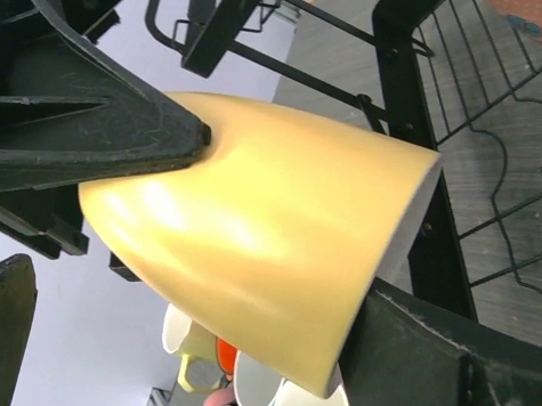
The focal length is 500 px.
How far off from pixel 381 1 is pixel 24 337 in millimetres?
460

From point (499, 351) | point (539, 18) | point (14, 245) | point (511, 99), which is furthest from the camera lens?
point (14, 245)

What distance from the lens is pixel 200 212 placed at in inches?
5.16

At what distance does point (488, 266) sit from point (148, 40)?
0.657m

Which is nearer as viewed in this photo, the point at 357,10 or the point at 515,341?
the point at 515,341

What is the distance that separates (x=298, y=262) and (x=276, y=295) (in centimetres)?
1.0

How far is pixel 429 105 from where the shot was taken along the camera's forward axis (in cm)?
48.0

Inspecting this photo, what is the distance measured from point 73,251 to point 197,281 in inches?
4.29

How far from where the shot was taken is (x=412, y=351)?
3.86 inches

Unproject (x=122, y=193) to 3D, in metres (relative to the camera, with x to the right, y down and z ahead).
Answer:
(-0.044, -0.003, 0.142)

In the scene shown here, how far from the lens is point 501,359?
0.259ft

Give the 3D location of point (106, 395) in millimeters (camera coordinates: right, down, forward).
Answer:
(-288, 338, 826)

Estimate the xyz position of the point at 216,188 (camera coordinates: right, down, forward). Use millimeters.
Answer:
(-15, -4, 132)

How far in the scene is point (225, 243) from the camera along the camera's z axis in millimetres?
127

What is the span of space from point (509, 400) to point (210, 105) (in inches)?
4.30

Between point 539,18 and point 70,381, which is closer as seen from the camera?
point 539,18

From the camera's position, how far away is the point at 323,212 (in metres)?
0.123

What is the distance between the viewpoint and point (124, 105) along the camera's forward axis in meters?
0.145

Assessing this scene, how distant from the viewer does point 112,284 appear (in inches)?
32.21

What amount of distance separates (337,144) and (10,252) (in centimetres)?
75.2

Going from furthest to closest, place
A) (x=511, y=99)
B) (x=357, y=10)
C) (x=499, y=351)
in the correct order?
(x=357, y=10) > (x=511, y=99) > (x=499, y=351)

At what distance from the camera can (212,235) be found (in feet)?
0.422

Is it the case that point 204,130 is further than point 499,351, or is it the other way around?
point 204,130
